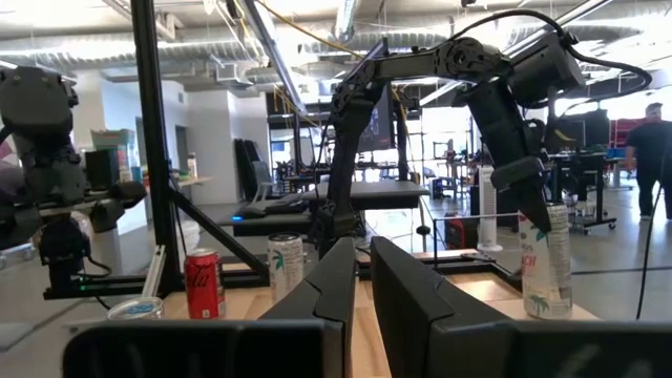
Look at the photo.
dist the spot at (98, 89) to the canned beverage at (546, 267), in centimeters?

That's roughly 557.1 cm.

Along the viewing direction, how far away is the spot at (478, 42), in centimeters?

It's roughly 44.9 cm from the lens.

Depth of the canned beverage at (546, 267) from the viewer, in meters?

Close to 0.442 m.

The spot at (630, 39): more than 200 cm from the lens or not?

Yes.

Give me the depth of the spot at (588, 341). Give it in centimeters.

The camera is 3.5 cm from the spot at (588, 341).

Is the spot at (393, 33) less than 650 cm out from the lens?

Yes.

